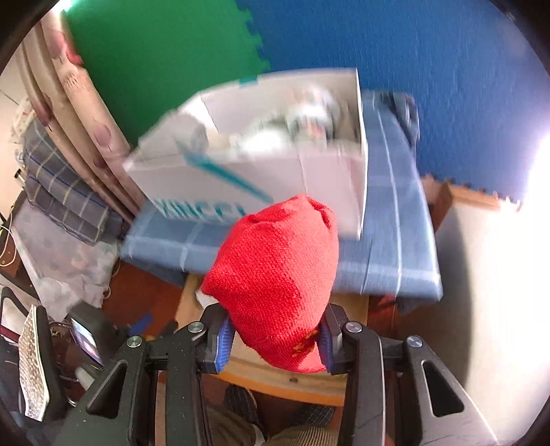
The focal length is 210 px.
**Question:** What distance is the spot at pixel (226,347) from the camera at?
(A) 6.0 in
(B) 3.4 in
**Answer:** B

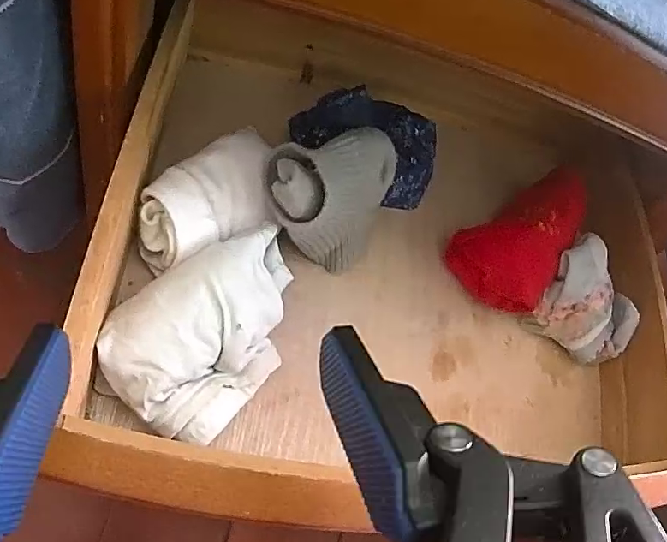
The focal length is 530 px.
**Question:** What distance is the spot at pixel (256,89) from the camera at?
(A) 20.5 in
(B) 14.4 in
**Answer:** B

